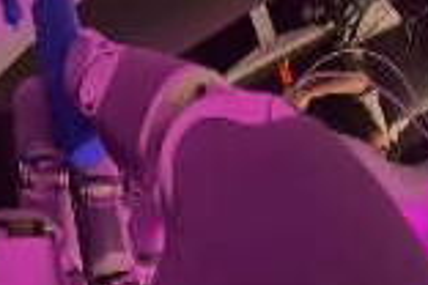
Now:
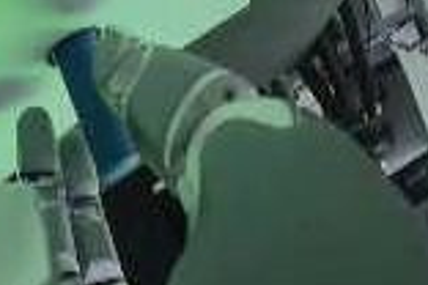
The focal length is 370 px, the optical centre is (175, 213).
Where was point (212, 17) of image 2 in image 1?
out of view
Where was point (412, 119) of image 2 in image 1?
out of view
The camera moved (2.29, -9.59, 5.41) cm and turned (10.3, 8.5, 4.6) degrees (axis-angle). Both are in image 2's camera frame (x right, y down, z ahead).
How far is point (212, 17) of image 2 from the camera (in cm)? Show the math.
Same point in image 1: out of view, so can't triangulate
Depth ≈ 20.3 cm
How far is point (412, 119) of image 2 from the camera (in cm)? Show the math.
Same point in image 1: out of view, so can't triangulate
Depth ≈ 133.7 cm
